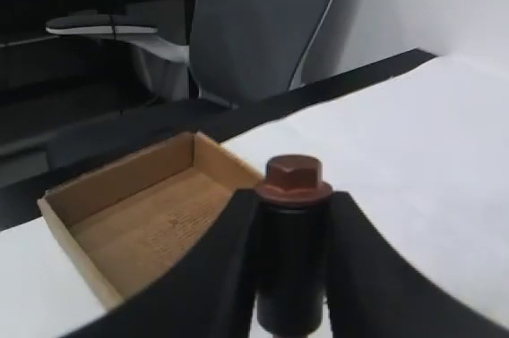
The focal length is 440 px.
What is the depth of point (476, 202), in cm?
44.4
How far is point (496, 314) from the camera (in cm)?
33.2
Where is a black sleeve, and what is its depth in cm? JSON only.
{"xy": [289, 268], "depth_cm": 10.6}
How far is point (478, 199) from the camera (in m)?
0.448
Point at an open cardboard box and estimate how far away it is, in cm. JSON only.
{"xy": [135, 209], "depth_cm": 41.1}
